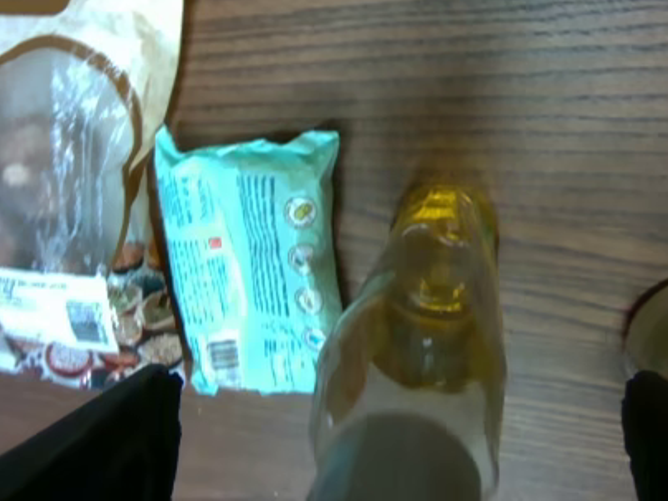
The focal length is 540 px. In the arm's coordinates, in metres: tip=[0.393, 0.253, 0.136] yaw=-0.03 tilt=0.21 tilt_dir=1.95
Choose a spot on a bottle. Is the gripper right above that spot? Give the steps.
Bottle: pixel (410, 371)
Going straight down, the gripper lands at: (415, 391)
Error right in the image ≈ -0.002 m
Error up in the image ≈ -0.002 m
Image right, in the arm's axes = (cos(yaw), sin(yaw)) = (cos(-0.03), sin(-0.03)) = (1.000, -0.030)
Image up, in the arm's axes = (-sin(yaw), cos(yaw)) = (0.030, 1.000)
Move = error right × image right + error up × image up = -0.002 × (1.000, -0.030) + (-0.002) × (0.030, 1.000) = (-0.002, -0.002) m
New position = tip + move = (0.393, 0.253) + (-0.002, -0.002) = (0.391, 0.251) m
Distance to move = √((-0.002)² + (-0.002)²) = 0.003 m
Lined up (within 0.02 m)? 0.003 < 0.02, so yes
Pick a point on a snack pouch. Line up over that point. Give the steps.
Snack pouch: pixel (245, 194)
Going straight down, the gripper lands at: (415, 391)
Error right in the image ≈ -0.077 m
Error up in the image ≈ 0.009 m
Image right, in the arm's axes = (cos(yaw), sin(yaw)) = (cos(-0.03), sin(-0.03)) = (1.000, -0.030)
Image up, in the arm's axes = (-sin(yaw), cos(yaw)) = (0.030, 1.000)
Move = error right × image right + error up × image up = -0.077 × (1.000, -0.030) + 0.009 × (0.030, 1.000) = (-0.077, 0.011) m
New position = tip + move = (0.393, 0.253) + (-0.077, 0.011) = (0.316, 0.264) m
Distance to move = √((-0.077)² + 0.011²) = 0.078 m
Lined up to begin with (within 0.02 m)? 0.078 ≥ 0.02, so no
